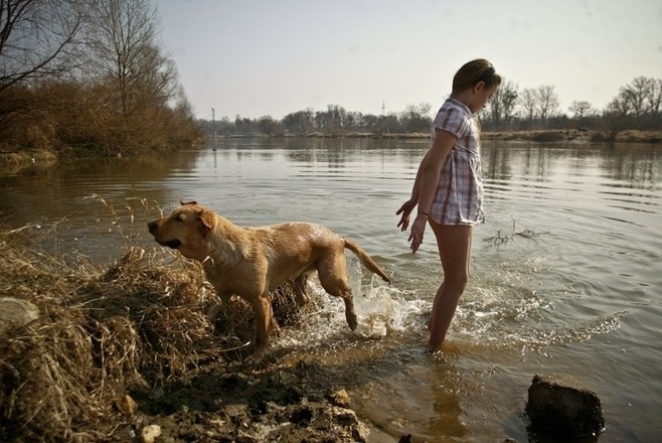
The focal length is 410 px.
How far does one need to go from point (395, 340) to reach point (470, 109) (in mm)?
2496

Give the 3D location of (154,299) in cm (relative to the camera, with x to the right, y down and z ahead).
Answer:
(-166, 73, 382)

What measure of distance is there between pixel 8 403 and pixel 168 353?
1.29 metres

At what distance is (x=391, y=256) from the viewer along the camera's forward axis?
7.47m

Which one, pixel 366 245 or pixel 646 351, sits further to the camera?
pixel 366 245

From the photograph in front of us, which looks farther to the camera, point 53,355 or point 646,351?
point 646,351

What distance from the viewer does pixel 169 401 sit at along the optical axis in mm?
2980

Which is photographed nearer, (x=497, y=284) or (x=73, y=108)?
(x=497, y=284)

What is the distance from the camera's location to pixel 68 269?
4152mm

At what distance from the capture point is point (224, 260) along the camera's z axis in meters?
3.61

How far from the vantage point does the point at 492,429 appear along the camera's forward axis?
2988 millimetres

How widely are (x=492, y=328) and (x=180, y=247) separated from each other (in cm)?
351

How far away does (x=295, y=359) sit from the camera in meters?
3.99

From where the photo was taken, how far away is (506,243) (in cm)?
833

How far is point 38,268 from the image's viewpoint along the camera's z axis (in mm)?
3977

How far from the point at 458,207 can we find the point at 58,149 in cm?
3202

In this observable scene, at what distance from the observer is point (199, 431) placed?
2662 mm

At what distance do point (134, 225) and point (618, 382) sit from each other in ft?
29.5

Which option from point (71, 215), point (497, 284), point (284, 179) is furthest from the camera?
point (284, 179)

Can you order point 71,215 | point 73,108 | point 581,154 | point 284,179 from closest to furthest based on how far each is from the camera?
point 71,215 < point 284,179 < point 73,108 < point 581,154

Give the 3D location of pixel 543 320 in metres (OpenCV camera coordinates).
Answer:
(2.55, 1.19, 4.88)

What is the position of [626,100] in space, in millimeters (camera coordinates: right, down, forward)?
(50305, -20653, 69188)

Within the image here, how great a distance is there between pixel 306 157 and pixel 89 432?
30.6 metres
